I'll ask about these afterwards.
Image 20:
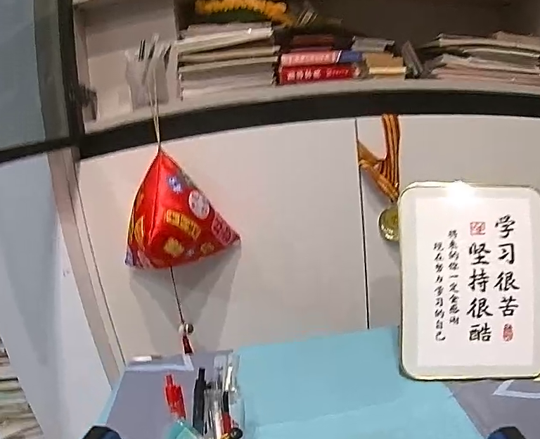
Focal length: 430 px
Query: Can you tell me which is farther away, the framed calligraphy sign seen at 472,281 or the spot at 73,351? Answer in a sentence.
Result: Depth comparison of the framed calligraphy sign seen at 472,281 and the spot at 73,351: the farther is the spot at 73,351.
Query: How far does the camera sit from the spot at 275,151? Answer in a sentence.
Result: From the viewpoint of this photo, the spot at 275,151 is 76.4 centimeters away.
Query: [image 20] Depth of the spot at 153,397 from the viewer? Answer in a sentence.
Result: The spot at 153,397 sits 51.8 centimeters from the camera.
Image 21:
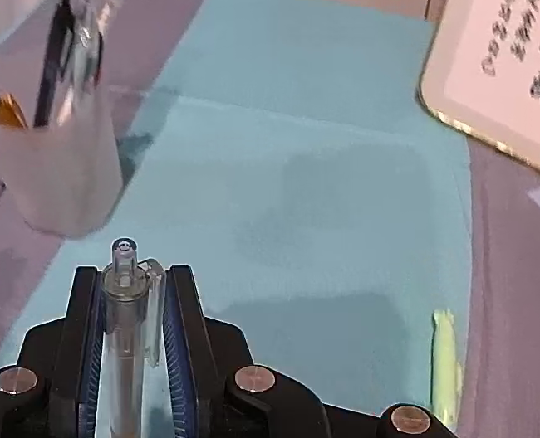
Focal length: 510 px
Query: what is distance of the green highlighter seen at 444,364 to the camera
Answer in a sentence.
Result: The distance between the lens and the green highlighter seen at 444,364 is 26.4 centimeters.
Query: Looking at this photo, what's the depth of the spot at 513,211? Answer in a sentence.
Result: The spot at 513,211 is at a depth of 33.9 centimeters.
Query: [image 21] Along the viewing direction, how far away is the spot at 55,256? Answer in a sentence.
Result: The distance between the camera and the spot at 55,256 comes out to 29.2 centimeters.
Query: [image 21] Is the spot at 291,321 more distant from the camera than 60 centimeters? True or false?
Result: false
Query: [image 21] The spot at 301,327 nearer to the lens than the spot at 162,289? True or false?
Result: false
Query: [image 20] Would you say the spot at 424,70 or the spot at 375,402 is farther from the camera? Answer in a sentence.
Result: For the spot at 424,70 versus the spot at 375,402, the deeper object is the spot at 424,70.
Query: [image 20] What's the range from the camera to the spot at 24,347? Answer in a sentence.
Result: The spot at 24,347 has a depth from the camera of 77.7 centimeters.
